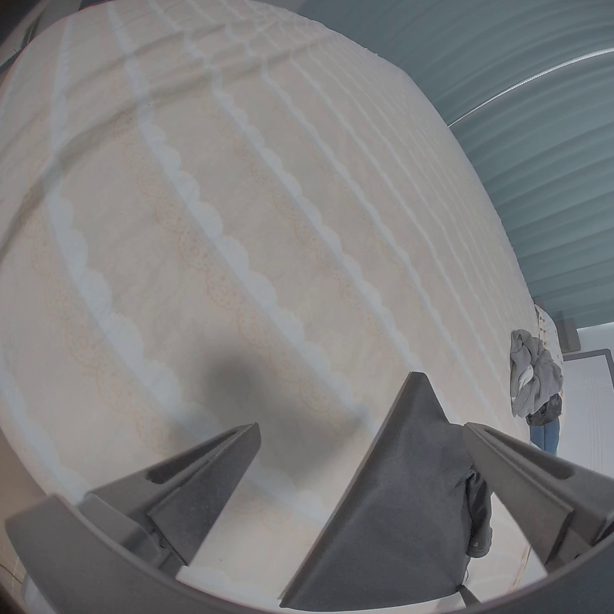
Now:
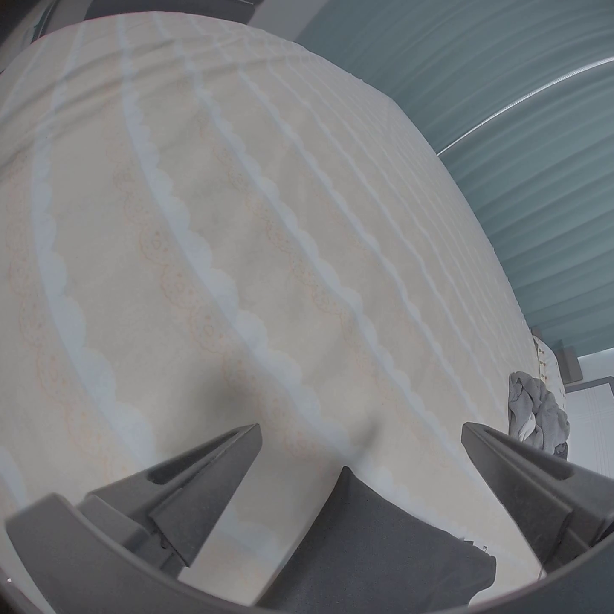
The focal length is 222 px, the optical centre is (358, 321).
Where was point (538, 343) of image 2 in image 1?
[539, 311]
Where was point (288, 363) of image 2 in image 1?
[375, 292]
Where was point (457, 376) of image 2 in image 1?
[471, 320]
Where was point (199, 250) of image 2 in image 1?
[315, 214]
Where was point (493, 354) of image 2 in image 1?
[498, 311]
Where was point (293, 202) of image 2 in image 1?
[361, 181]
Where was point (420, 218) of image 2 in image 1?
[440, 192]
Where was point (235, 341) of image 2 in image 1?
[346, 275]
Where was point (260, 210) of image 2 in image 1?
[343, 188]
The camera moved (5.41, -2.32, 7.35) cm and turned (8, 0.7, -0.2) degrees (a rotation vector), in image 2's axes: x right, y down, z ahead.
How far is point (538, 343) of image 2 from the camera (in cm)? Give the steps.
Match in image 1: (539, 311)
Lens distortion: too large to triangulate
Estimated depth ≈ 104.8 cm
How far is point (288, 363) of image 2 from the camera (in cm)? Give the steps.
Match in image 1: (375, 292)
Lens distortion: small
With the camera's turn undone = (375, 292) rotated by (-8, -0.7, 0.2) degrees = (372, 323)
Shift in x = 372 − 288 = 84 px
Pixels from centre = 372 − 358 = 14 px
Depth = (focal length × move right − pixels from centre × move ahead) / shift = (222 × 5.41 − 14 × 7.35) / 84 = (1201.02 − 102.9) / 84 = 1098.12 / 84 = 13.1 cm
